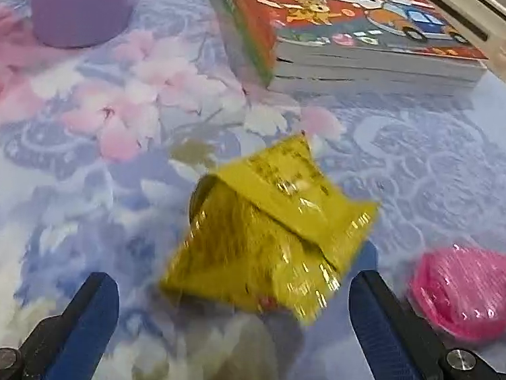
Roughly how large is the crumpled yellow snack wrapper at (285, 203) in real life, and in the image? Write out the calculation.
Physical size ≈ 6.1 cm
Edge pixels: (246, 312), (308, 141)
Size in pixels = √((308 − 246)² + (312 − 141)²) = 182 px
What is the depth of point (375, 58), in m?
0.216
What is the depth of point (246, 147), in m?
0.189
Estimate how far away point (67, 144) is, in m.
0.174
